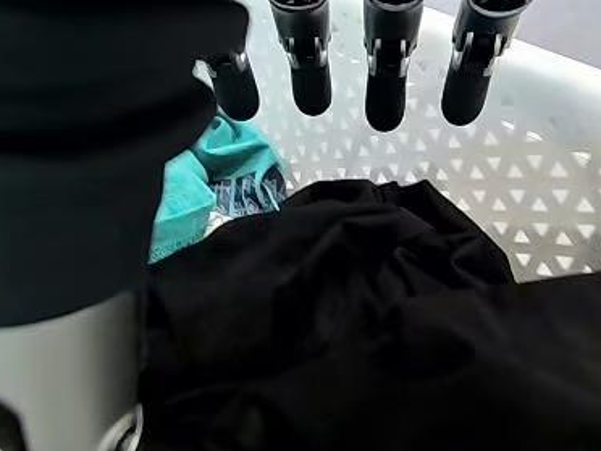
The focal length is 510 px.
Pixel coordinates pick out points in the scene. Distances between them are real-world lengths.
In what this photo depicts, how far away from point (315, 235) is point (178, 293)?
0.165 ft

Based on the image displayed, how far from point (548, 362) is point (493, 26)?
98 millimetres

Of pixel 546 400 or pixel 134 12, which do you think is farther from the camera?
pixel 546 400

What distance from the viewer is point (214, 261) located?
0.577 ft

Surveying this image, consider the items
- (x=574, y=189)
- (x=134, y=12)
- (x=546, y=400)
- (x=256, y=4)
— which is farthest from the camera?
(x=256, y=4)

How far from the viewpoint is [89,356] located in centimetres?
7.1

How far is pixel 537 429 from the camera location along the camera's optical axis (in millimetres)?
142

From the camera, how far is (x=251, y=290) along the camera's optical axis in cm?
16.5

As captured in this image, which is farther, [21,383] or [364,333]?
[364,333]

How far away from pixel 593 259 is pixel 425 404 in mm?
127

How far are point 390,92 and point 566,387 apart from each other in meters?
0.105

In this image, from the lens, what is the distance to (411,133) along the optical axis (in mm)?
258

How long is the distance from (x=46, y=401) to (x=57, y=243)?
2.7 cm

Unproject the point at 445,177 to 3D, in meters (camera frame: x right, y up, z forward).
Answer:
(0.074, 0.025, 0.253)

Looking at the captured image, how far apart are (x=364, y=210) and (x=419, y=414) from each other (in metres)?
0.081

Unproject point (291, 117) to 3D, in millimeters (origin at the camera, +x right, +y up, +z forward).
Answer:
(-5, 65, 305)

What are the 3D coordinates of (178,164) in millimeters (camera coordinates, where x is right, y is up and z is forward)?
(-51, 26, 222)

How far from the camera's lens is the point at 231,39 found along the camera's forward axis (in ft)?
0.209

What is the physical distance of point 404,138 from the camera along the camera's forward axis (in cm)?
26.1

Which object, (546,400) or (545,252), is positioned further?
(545,252)

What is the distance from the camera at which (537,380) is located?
0.143 metres

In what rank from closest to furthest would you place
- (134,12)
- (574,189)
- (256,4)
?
(134,12) → (574,189) → (256,4)

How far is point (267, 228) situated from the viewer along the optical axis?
0.611ft
